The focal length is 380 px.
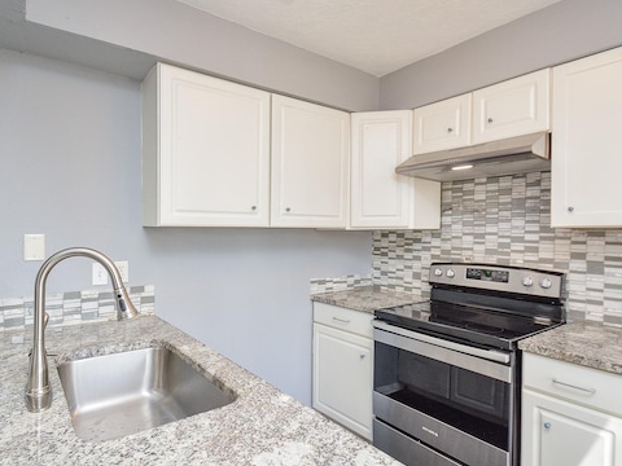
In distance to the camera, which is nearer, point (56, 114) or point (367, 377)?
point (56, 114)

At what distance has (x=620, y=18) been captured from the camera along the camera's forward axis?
1562mm

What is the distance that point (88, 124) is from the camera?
5.70 feet

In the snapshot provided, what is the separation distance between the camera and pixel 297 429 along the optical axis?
82 cm

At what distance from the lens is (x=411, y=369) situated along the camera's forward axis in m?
1.93

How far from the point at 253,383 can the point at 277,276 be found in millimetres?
1365

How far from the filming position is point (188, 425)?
2.70 ft

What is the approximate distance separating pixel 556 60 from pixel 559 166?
1.53ft

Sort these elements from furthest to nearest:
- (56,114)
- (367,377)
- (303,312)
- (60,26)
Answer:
(303,312), (367,377), (56,114), (60,26)

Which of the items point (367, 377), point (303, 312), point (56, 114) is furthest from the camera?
point (303, 312)

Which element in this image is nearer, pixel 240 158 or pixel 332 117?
pixel 240 158

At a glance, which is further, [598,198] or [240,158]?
[240,158]

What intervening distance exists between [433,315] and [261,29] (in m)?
1.70

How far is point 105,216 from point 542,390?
199 centimetres

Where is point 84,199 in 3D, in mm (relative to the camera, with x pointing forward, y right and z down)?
(1726, -1046, -152)

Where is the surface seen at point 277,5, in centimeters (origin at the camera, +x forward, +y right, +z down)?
(173, -15, -102)

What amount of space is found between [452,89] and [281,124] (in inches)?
37.2

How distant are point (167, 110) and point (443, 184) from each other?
5.62 feet

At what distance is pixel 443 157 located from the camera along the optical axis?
2016 mm

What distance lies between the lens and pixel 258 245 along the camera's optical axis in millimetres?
2317

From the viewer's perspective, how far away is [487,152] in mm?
1782

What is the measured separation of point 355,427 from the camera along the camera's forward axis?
2189 millimetres

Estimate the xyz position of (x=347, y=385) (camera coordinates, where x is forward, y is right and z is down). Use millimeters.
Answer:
(2259, 217, 906)
